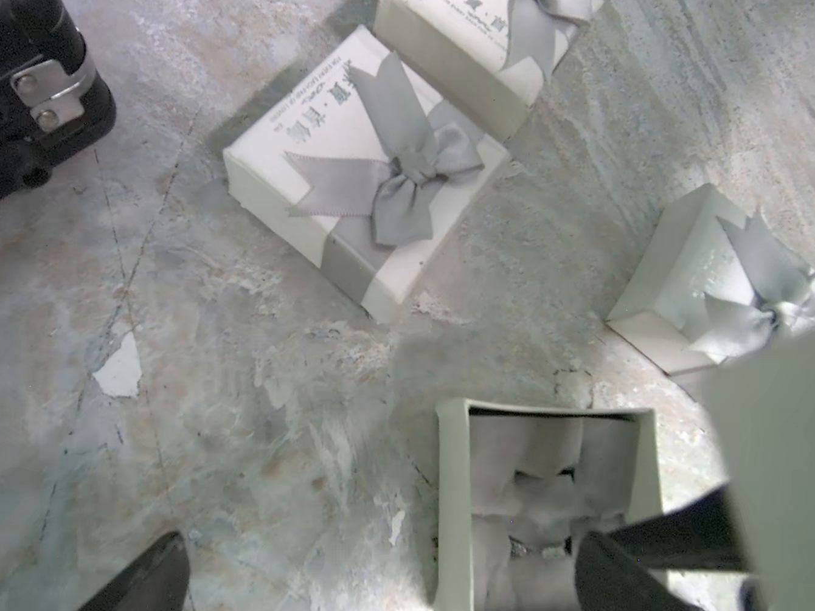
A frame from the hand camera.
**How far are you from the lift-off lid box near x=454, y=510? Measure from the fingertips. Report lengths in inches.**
2.1

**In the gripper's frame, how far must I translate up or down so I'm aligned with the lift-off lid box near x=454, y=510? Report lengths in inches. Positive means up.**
-1.3

